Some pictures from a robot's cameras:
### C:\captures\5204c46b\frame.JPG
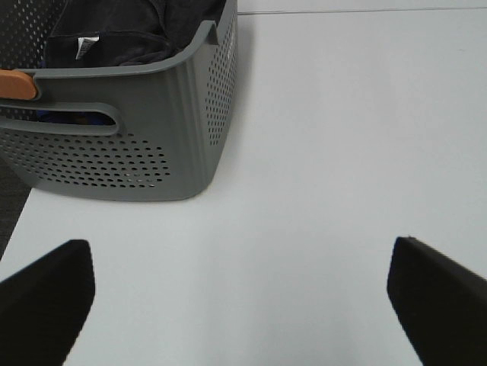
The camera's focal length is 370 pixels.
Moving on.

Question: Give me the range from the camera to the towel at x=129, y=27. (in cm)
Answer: 48.6 cm

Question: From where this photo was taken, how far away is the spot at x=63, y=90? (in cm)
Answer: 28.6 cm

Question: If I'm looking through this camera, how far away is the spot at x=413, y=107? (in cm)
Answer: 51.4 cm

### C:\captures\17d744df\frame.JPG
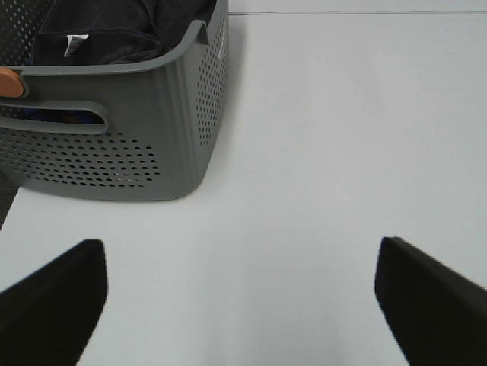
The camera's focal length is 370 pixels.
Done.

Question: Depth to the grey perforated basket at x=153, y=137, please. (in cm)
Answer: 33.6 cm

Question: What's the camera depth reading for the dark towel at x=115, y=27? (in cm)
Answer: 48.3 cm

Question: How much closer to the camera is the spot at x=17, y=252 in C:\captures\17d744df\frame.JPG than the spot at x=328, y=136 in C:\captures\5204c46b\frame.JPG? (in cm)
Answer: 9.4 cm

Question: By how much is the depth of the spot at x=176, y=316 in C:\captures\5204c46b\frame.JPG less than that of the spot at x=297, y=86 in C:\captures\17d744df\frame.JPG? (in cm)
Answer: 20.4 cm

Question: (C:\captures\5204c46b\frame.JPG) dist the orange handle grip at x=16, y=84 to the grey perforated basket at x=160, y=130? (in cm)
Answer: 11.0 cm

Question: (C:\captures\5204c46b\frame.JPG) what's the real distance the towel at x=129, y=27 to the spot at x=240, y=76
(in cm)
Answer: 17.0 cm

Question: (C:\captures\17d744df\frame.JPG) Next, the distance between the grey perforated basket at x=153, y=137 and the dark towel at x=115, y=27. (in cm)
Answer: 22.7 cm

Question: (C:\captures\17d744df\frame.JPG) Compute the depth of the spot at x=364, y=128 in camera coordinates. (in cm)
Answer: 49.7 cm

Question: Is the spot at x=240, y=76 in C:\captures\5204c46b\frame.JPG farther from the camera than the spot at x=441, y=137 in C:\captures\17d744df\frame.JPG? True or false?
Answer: true

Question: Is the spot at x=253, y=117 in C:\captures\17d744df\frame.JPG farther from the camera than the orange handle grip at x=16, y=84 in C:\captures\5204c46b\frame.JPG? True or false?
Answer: true

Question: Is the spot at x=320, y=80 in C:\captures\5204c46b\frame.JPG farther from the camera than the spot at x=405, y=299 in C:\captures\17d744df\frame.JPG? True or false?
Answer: true

